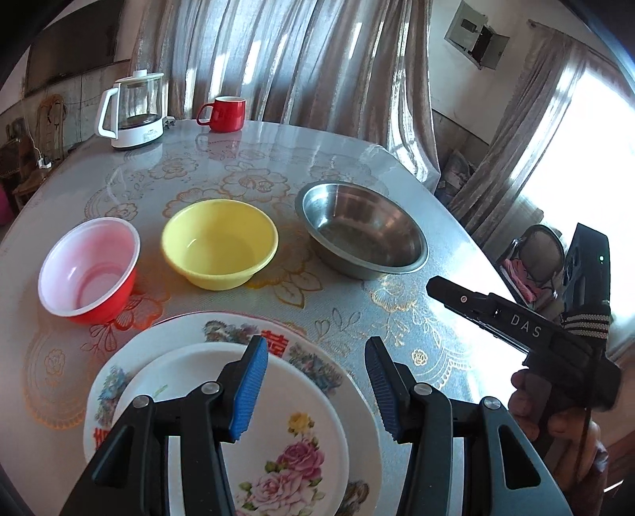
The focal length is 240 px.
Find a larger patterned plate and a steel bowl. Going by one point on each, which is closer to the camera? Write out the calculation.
Larger patterned plate: at (212, 326), depth ≈ 16.4 cm
Steel bowl: at (362, 235), depth ≈ 34.3 cm
Compare the depths: 16.4 < 34.3
Closer to the camera: larger patterned plate
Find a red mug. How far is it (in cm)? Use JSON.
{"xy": [228, 110], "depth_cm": 45.7}
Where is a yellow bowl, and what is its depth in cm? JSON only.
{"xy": [217, 242], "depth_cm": 26.0}
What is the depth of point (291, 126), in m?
0.646
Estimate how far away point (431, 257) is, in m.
0.382
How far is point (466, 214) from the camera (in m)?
2.077
